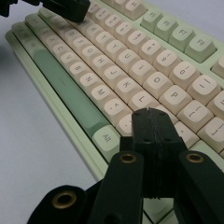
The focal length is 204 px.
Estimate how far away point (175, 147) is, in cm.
7.2
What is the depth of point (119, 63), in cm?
17.6
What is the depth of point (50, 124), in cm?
18.8
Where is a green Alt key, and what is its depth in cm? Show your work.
Location: (105, 138)
Edge pixels: (99, 148), (119, 134)
Size in pixels = √((119 - 99)² + (148 - 134)²) = 24 px
Physical size ≈ 1.6 cm
Distance from the camera = focal length × physical size / size in pixels = 204 × 1.6 / 24 = 13.6 cm
